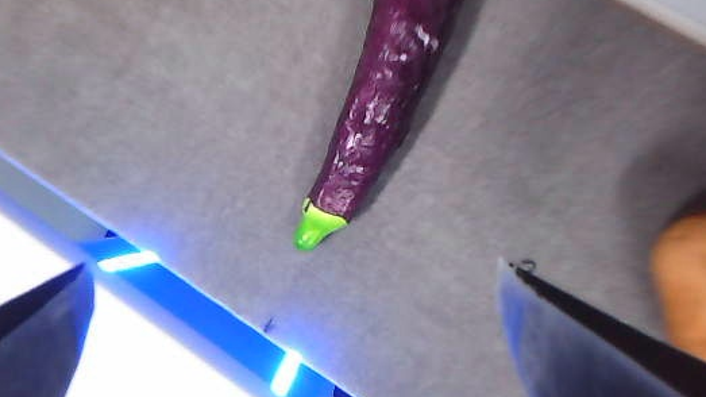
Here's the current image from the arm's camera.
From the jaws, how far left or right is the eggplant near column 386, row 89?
4.0 cm right.
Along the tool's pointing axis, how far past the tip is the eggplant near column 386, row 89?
16.0 cm.
